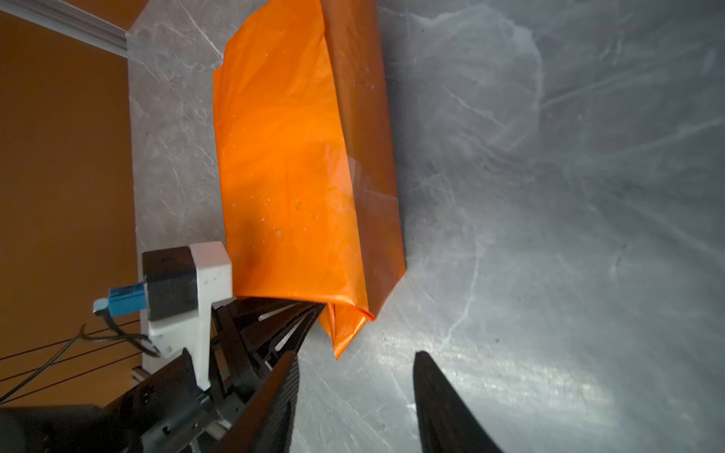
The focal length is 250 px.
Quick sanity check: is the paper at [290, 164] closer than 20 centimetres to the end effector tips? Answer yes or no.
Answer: Yes
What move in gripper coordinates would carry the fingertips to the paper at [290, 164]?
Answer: Left by 4.1 centimetres, up by 4.1 centimetres, forward by 10.6 centimetres
